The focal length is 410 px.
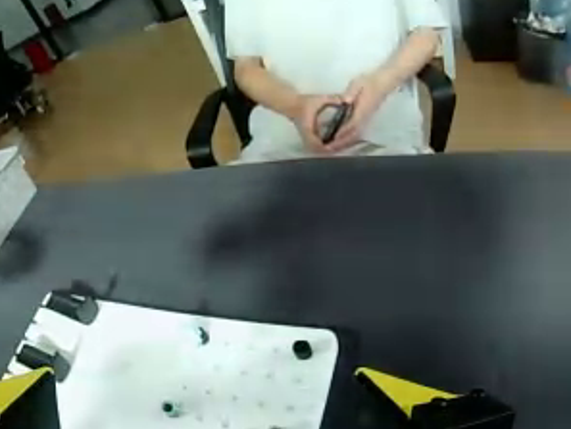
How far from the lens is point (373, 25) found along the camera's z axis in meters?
0.790

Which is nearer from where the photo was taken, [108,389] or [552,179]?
[108,389]

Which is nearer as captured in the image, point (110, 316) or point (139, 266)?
point (110, 316)

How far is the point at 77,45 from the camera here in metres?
3.980

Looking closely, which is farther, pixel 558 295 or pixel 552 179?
pixel 552 179

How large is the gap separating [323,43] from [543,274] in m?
0.690

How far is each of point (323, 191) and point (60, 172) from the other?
2.232 metres

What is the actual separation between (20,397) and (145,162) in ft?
6.537

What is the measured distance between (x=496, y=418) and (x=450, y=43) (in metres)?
1.985

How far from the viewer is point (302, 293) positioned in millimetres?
311

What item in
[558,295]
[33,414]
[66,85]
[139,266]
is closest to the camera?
[33,414]

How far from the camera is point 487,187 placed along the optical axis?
333mm

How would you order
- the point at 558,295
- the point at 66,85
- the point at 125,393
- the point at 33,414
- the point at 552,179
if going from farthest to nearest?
the point at 66,85
the point at 552,179
the point at 125,393
the point at 558,295
the point at 33,414

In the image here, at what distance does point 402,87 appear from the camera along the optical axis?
821 millimetres

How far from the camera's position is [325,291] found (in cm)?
30.6

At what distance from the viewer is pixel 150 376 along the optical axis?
281 millimetres

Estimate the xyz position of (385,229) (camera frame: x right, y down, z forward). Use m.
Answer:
(0.083, 0.012, 0.332)

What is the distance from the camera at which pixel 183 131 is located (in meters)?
2.031

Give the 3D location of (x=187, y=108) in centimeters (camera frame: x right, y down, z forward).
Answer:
(-53.6, -60.0, 219.1)

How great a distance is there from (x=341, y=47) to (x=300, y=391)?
74.1 cm

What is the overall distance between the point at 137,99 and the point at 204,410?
2617mm

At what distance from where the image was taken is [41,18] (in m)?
3.628

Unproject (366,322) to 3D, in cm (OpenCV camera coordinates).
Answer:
(5.9, 7.5, 28.0)
